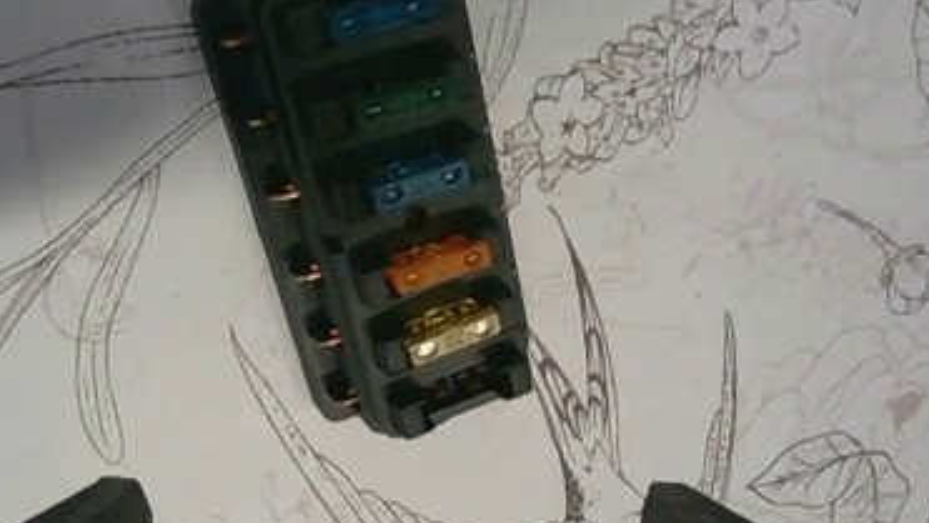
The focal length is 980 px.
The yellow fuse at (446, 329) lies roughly 56 mm from the fingertips.
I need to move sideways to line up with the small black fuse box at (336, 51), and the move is 5 mm to the left.
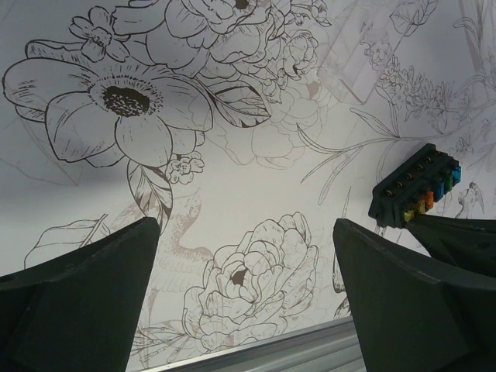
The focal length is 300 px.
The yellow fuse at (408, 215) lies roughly 208 mm from the fingertips.
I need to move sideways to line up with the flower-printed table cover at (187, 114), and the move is 29 mm to the left.
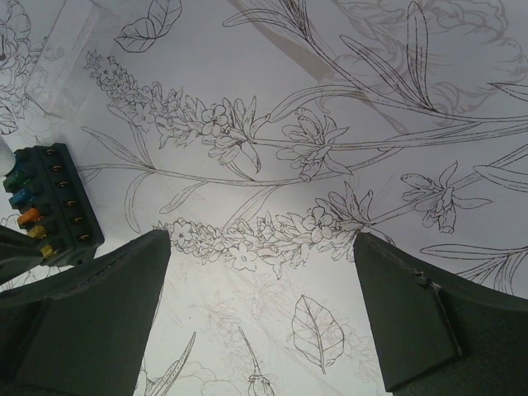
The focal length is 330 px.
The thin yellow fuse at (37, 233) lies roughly 188 mm from the fingertips.
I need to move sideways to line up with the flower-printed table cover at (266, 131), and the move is 6 mm to the right.
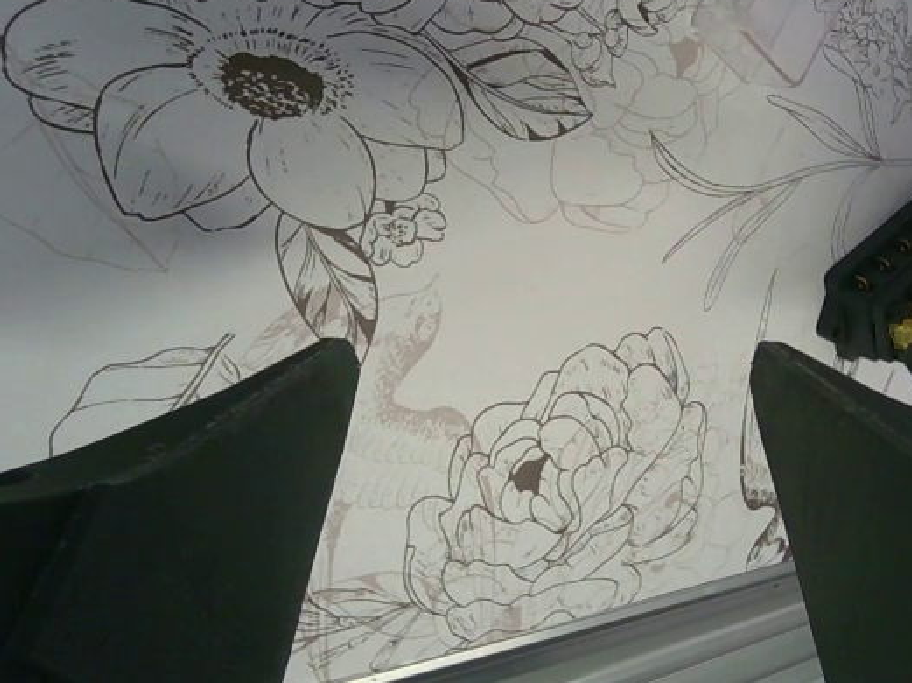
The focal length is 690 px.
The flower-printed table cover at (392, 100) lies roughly 78 mm from the fingertips.
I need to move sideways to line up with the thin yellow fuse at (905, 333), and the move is 151 mm to the right.
